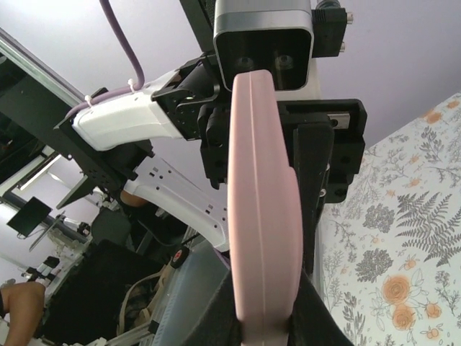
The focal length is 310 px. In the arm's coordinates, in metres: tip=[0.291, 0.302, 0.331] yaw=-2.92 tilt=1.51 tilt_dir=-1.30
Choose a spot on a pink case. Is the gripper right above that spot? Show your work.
Pink case: at (265, 221)
Going straight down, the gripper lands: below the image
Error right in the image ~ 0.024 m
Error up in the image ~ -0.016 m (measured in the arm's xy plane; from this camera angle, the point appears above the landing spot)
Image right, in the arm's axes = (cos(yaw), sin(yaw)) = (cos(-2.92), sin(-2.92)) = (-0.976, -0.220)
Image up, in the arm's axes = (-sin(yaw), cos(yaw)) = (0.220, -0.976)
Move = error right * image right + error up * image up = 0.024 * (-0.976, -0.220) + (-0.016) * (0.220, -0.976) = (-0.027, 0.010) m
Goal = tip + move = (0.291, 0.302) + (-0.027, 0.010) = (0.264, 0.312) m
Length of the move = sqrt((-0.027)**2 + 0.010**2) = 0.029 m
Lined up (within 0.02 m)? 0.029 >= 0.02, so no
